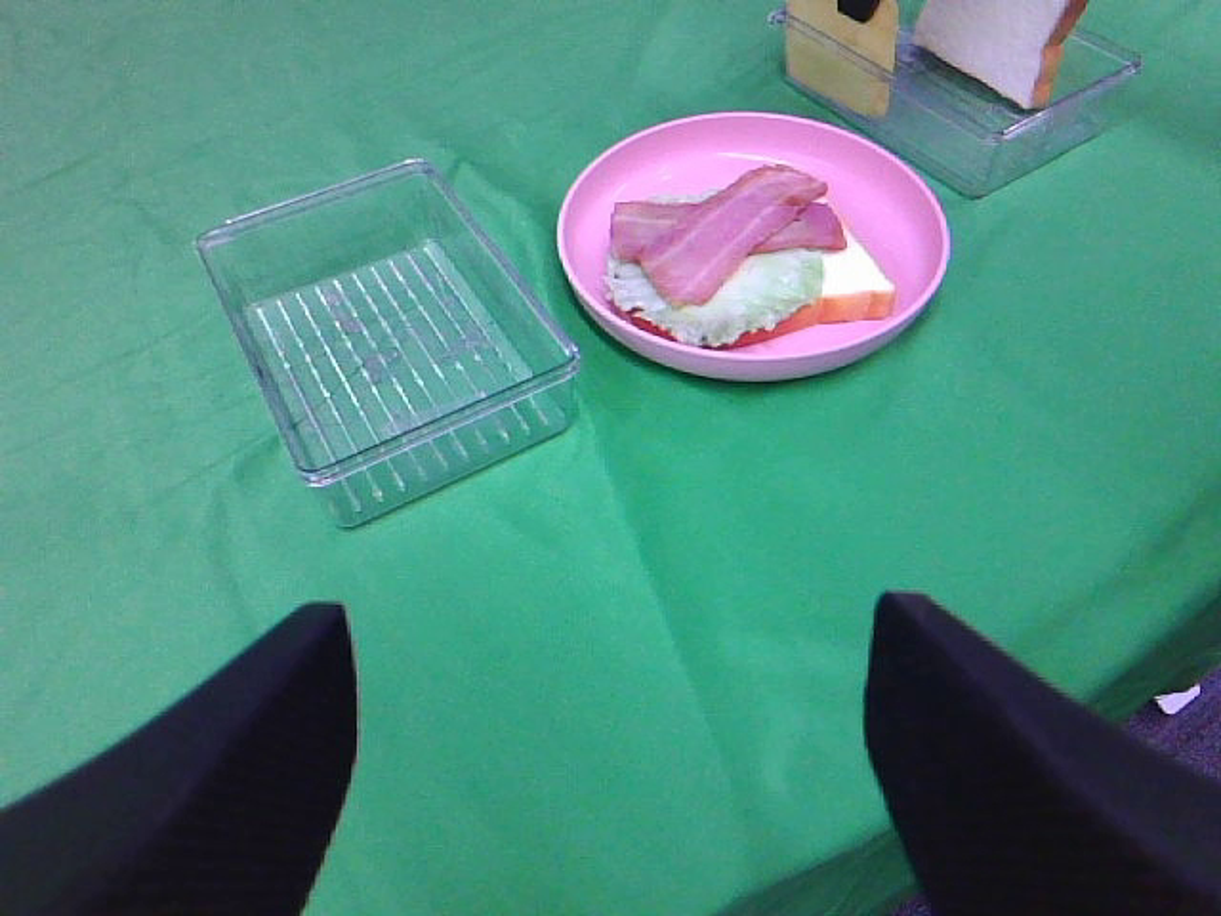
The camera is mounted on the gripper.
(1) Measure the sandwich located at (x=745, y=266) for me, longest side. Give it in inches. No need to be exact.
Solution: 5 inches
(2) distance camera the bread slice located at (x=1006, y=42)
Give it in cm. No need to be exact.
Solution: 61 centimeters
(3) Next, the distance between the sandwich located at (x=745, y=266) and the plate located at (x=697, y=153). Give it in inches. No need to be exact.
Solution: 5 inches
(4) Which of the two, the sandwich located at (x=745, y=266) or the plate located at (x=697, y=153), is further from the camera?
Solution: The plate
